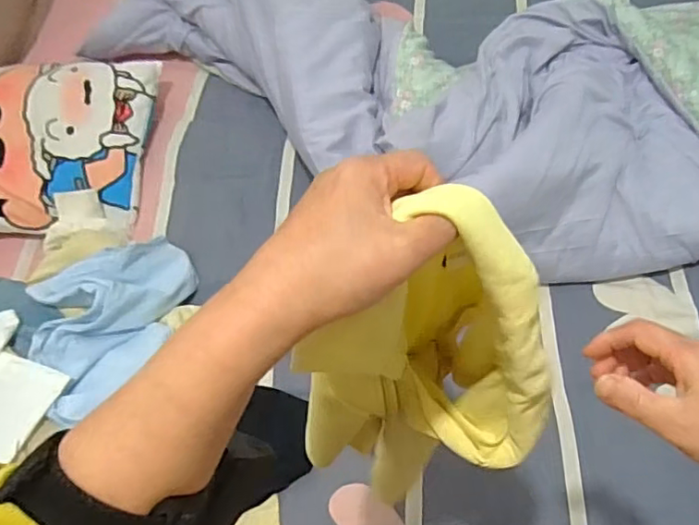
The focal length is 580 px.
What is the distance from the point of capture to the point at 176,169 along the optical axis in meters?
1.278

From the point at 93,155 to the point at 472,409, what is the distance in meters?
1.020

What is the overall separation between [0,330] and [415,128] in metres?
0.724

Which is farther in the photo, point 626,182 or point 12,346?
point 12,346

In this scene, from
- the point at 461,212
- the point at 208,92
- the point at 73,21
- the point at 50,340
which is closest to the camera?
the point at 461,212

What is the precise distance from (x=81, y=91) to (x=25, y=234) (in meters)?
0.295

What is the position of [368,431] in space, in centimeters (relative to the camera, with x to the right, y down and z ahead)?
(2.1, 15.1, 52.1)

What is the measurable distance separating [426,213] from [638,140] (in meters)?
0.834

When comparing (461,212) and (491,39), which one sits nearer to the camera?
(461,212)

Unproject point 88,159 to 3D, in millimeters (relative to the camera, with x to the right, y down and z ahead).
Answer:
(-479, -195, 1214)

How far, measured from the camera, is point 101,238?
45.71 inches

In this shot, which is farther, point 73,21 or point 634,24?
point 73,21

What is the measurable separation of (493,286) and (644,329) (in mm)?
102

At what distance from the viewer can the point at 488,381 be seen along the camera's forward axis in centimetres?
40.6

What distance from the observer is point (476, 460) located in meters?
0.428

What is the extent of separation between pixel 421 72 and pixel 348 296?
88.1 centimetres

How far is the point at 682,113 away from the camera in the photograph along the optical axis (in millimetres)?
961

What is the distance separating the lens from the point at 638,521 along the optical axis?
30.49 inches

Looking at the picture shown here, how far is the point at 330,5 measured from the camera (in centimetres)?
109.4

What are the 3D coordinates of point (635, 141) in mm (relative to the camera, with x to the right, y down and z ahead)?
(499, -211, 934)

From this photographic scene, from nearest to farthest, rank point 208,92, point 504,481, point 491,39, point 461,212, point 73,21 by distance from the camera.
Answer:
1. point 461,212
2. point 504,481
3. point 491,39
4. point 208,92
5. point 73,21

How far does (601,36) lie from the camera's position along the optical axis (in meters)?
1.085

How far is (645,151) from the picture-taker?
0.928 meters
